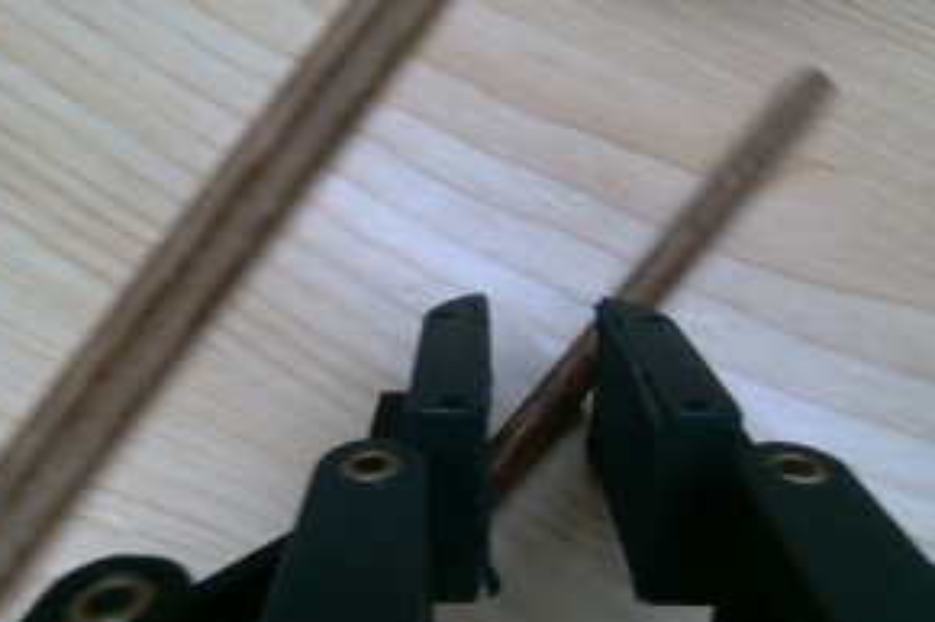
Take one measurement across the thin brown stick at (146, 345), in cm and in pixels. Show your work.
True size ~ 1.3 cm
Endpoints: (108, 316), (172, 365)
Size in pixels = sqrt((172 - 108)**2 + (365 - 316)**2) = 81 px
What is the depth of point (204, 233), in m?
0.116
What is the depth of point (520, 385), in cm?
11.5
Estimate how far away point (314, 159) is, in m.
0.125
